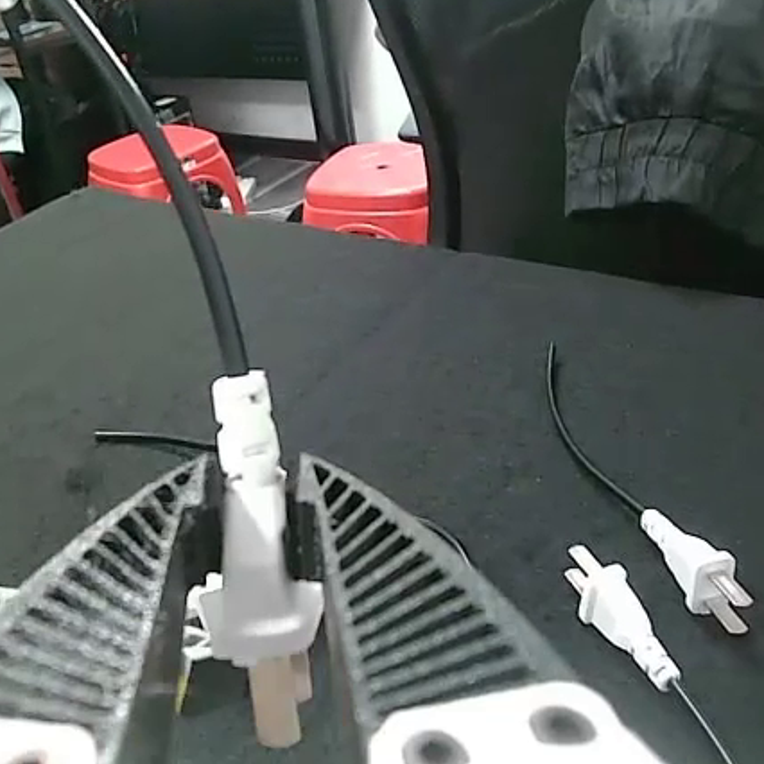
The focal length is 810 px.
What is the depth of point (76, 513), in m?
0.359
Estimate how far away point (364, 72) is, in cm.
194.5
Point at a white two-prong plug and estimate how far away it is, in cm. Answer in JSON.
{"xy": [251, 578], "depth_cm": 12.4}
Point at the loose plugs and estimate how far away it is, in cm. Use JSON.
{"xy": [617, 601], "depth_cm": 27.3}
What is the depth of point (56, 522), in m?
0.355
